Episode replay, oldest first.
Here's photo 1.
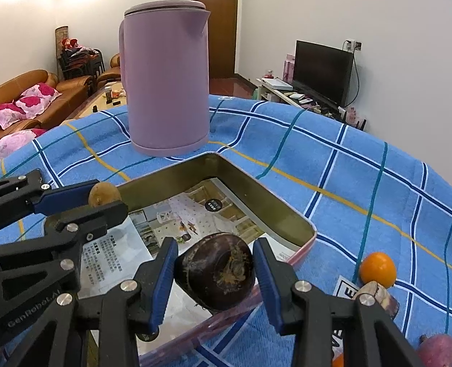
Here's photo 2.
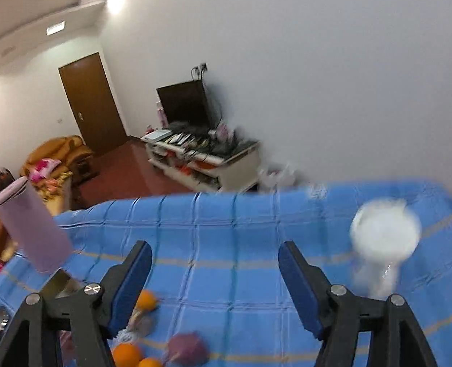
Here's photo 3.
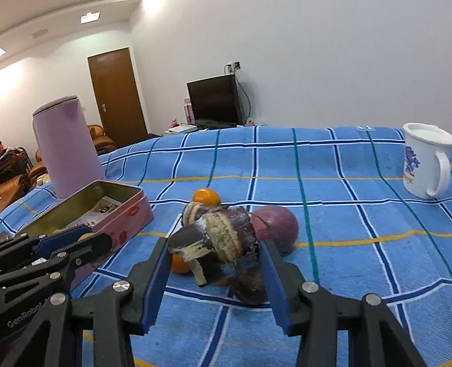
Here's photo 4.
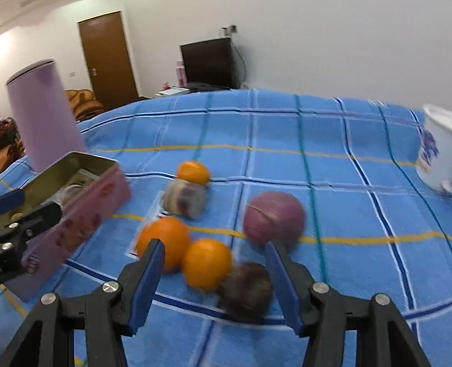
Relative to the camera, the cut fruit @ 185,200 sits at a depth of 201 mm.
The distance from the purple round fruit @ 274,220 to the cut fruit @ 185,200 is 89 mm.
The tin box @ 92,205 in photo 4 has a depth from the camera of 206 mm.
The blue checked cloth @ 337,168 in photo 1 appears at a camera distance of 283 mm.
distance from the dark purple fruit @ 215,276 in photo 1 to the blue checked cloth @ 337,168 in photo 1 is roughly 253 mm
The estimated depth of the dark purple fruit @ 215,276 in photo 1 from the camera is 98 mm.
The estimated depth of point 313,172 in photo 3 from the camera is 364 mm.
